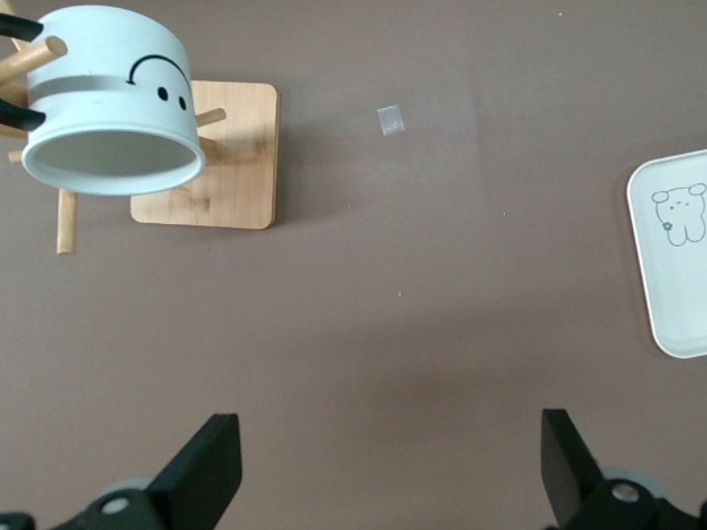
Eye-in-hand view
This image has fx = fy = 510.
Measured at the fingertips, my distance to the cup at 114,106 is 23 centimetres.
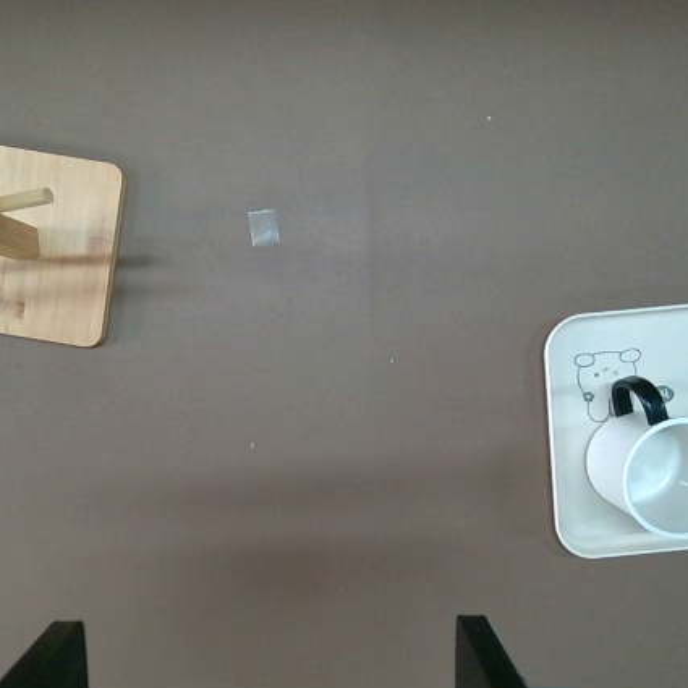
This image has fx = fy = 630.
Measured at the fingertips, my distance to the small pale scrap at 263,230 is 44 centimetres.
